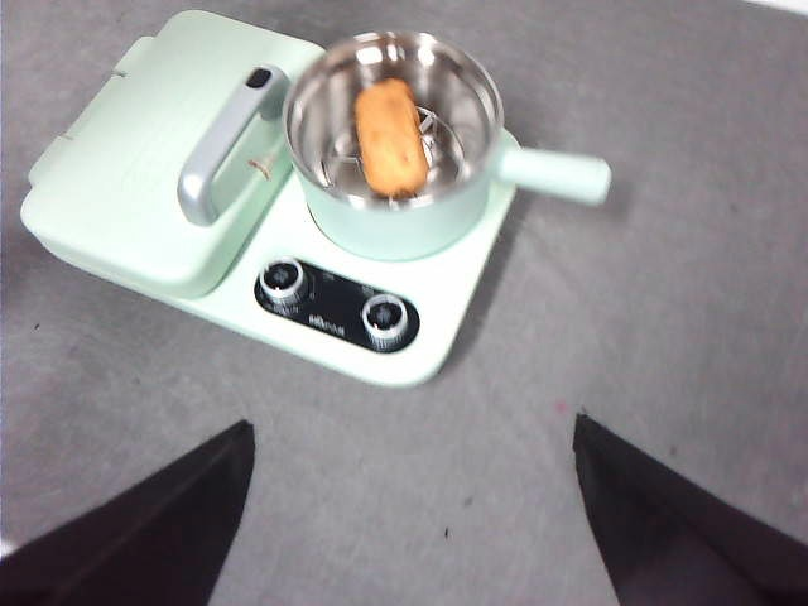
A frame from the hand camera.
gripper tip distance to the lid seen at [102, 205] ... 0.41 metres.
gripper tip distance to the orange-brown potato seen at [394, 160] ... 0.31 metres.
